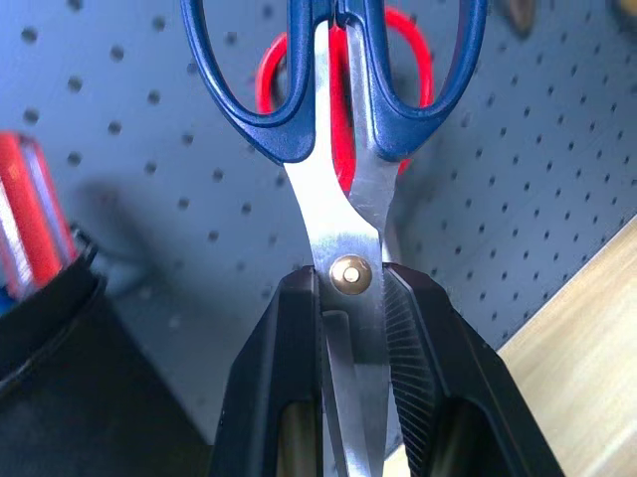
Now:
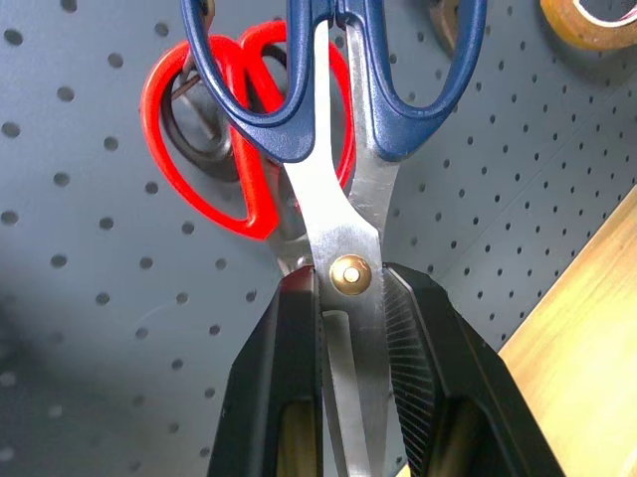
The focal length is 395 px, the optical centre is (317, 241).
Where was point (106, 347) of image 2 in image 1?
[214, 277]
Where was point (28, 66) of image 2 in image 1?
[168, 47]
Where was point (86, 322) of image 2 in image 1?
[200, 255]
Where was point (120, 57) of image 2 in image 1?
[236, 37]
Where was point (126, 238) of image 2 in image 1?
[233, 188]
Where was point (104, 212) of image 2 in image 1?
[215, 165]
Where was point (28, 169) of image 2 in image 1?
[164, 130]
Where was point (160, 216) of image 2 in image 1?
[260, 171]
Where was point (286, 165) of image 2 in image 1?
on the gripper
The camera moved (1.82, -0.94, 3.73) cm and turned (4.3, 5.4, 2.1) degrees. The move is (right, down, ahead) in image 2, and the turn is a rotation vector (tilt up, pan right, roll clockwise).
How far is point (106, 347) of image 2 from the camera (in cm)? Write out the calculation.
Match in image 1: (214, 277)
Lens distortion: small
With the camera's turn undone = (214, 277) rotated by (-4.3, -5.4, -2.1) degrees = (174, 313)
Shift in x = 174 − 106 = 68 px
Pixels from centre = 174 − 317 = -143 px
Depth = (focal length × move right − pixels from centre × move ahead) / shift = (395 × 1.82 − (-143) × 3.73) / 68 = (718.9 − (-533.39)) / 68 = 1252.29 / 68 = 18.4 cm
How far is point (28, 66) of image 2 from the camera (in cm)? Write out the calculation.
Match in image 1: (168, 47)
Lens distortion: small
With the camera's turn undone = (168, 47) rotated by (-4.3, -5.4, -2.1) degrees = (123, 82)
Shift in x = 123 − 28 = 95 px
Pixels from centre = 123 − 317 = -194 px
Depth = (focal length × move right − pixels from centre × move ahead) / shift = (395 × 1.82 − (-194) × 3.73) / 95 = (718.9 − (-723.62)) / 95 = 1442.52 / 95 = 15.2 cm
